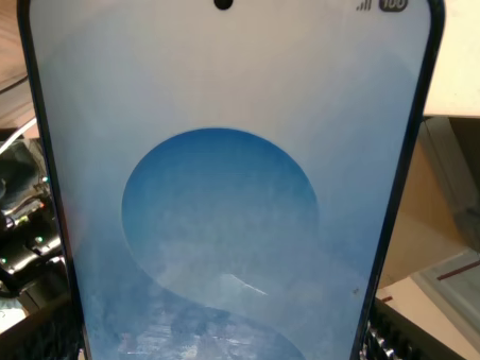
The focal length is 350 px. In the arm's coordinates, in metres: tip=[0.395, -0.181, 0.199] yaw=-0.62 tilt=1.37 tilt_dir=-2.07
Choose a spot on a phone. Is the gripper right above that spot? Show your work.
Phone: pixel (230, 109)
Spot straight below the gripper: (219, 313)
Offset right in the picture ~ 0.029 m
Offset up in the picture ~ 0.015 m
Picture right, in the arm's axes = (cos(yaw), sin(yaw)) = (cos(-0.62), sin(-0.62)) = (0.814, -0.581)
Picture up, in the arm's axes = (-sin(yaw), cos(yaw)) = (0.581, 0.814)
Move = offset right * picture right + offset up * picture up = 0.029 * (0.814, -0.581) + 0.015 * (0.581, 0.814) = (0.032, -0.005) m
New position = tip + move = (0.395, -0.181) + (0.032, -0.005) = (0.427, -0.186) m
Distance to move = sqrt(0.032**2 + (-0.005)**2) = 0.032 m
Lined up (within 0.02 m)? 0.032 >= 0.02, so no
